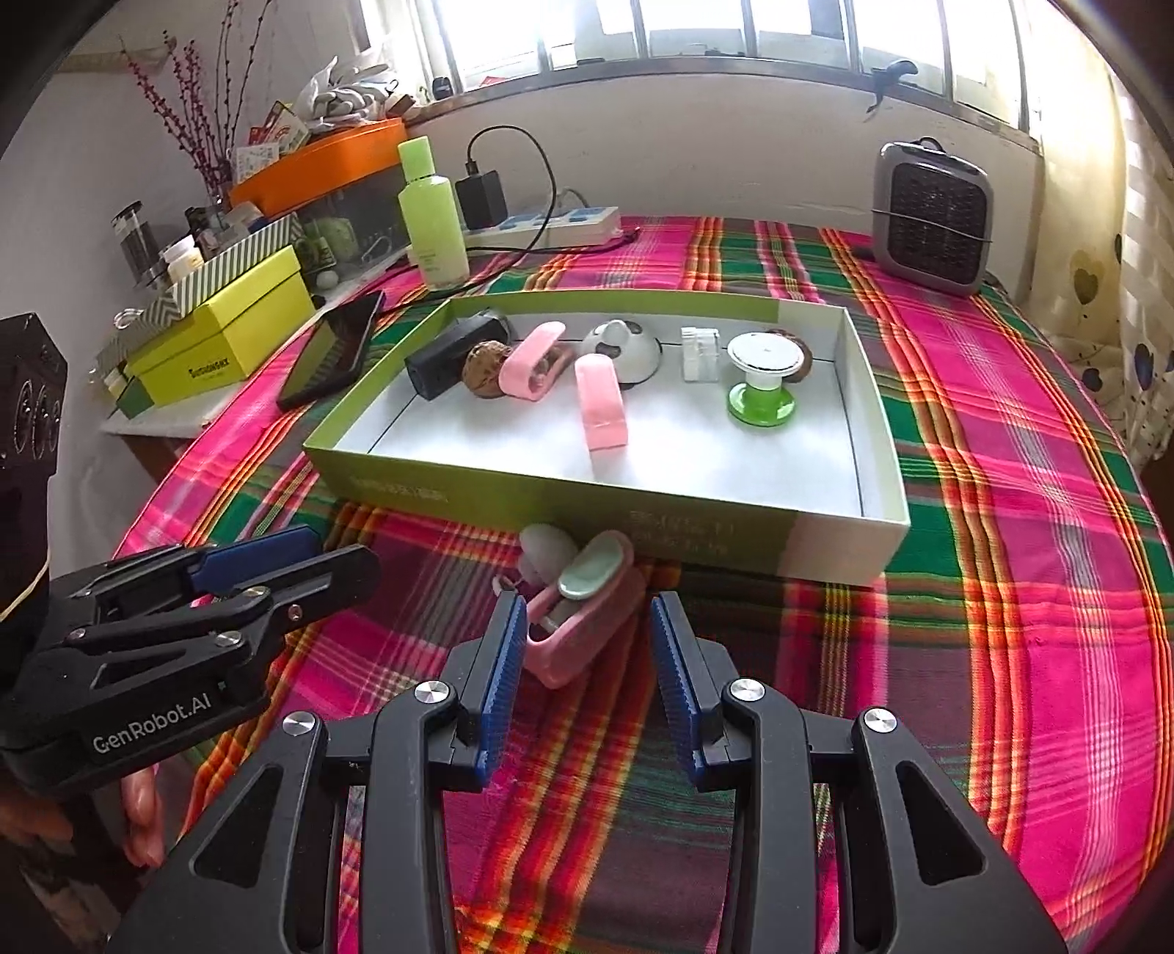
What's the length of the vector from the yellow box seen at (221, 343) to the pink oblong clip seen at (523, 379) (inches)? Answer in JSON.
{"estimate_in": 14.5}
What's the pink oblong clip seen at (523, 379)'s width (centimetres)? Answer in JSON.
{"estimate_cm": 2.7}
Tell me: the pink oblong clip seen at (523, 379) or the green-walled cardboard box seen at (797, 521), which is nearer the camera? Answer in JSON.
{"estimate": "green-walled cardboard box"}
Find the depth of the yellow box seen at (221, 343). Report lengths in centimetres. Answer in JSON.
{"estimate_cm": 33.1}
